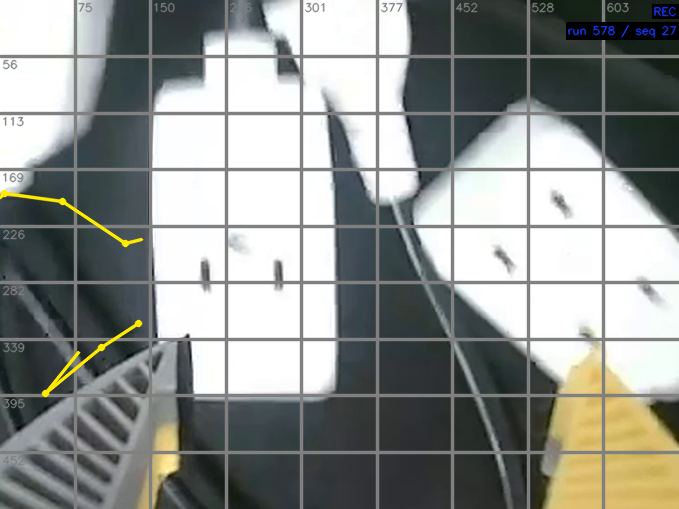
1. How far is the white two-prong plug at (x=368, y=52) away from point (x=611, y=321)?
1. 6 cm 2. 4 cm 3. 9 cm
1
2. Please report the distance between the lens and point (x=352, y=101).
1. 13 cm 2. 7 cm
1
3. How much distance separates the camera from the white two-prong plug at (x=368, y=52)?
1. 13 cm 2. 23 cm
1
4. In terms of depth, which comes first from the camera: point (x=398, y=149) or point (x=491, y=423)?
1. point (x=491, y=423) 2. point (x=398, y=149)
2
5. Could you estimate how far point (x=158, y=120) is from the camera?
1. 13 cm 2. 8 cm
1
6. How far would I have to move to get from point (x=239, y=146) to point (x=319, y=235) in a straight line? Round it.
2 cm.
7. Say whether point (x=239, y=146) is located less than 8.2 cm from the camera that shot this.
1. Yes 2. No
2
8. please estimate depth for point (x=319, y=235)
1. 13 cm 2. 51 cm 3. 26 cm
1
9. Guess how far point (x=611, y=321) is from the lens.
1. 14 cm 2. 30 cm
1
